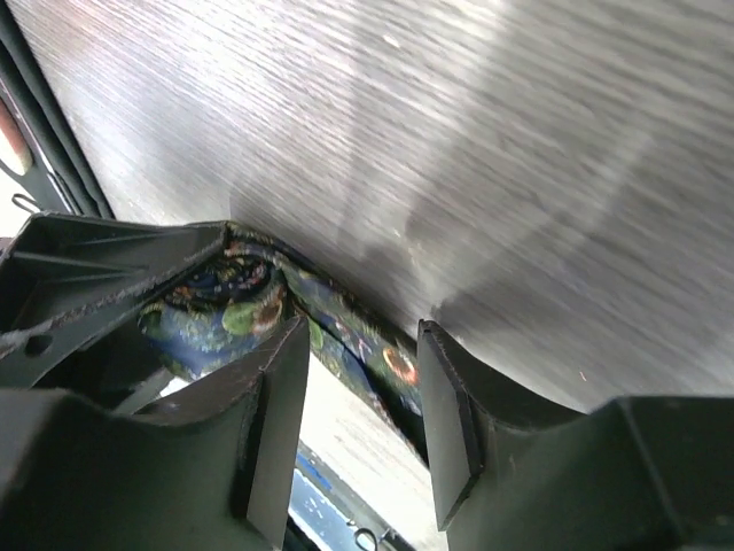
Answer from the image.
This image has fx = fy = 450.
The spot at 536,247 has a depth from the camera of 0.105 metres.
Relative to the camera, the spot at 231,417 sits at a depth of 0.068 metres.
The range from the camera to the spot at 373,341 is 0.177 metres.
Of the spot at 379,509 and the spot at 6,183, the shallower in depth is the spot at 379,509.
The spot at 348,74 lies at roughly 0.113 metres from the camera.
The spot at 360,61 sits 0.108 metres from the camera.
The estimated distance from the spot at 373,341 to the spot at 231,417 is 0.111 metres.
